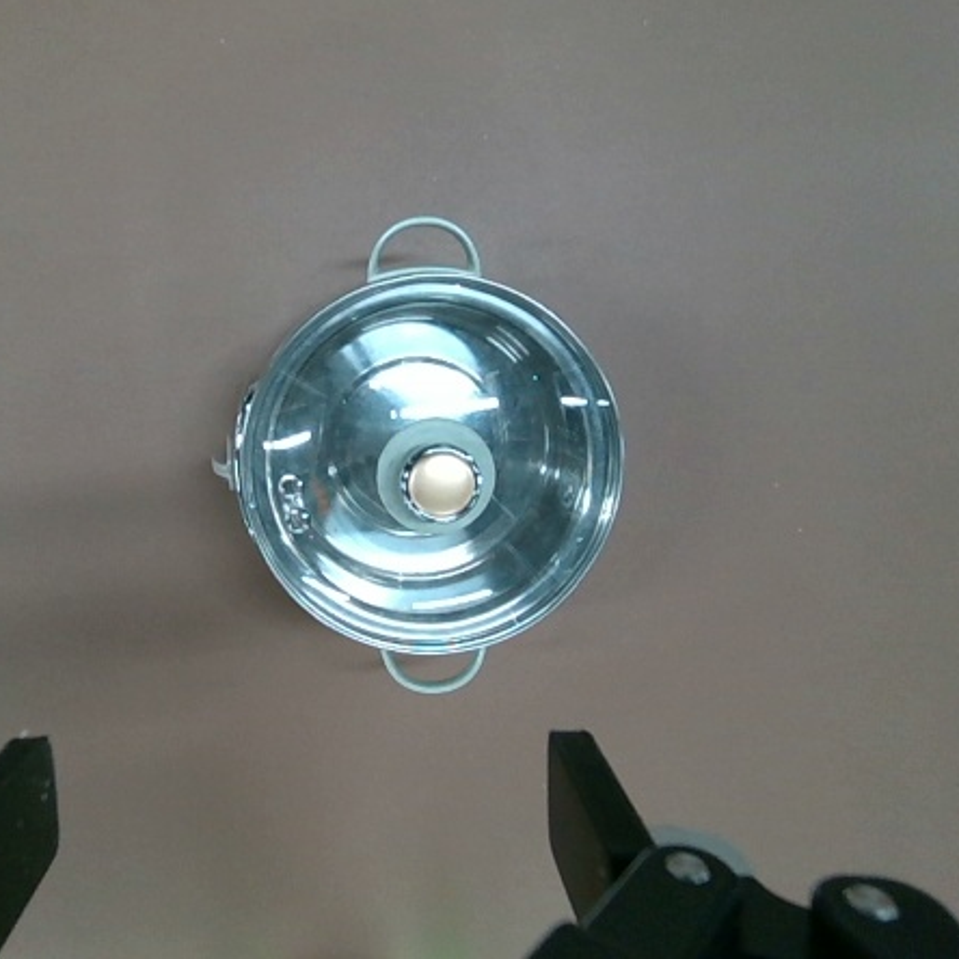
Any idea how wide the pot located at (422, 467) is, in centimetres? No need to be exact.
24 centimetres
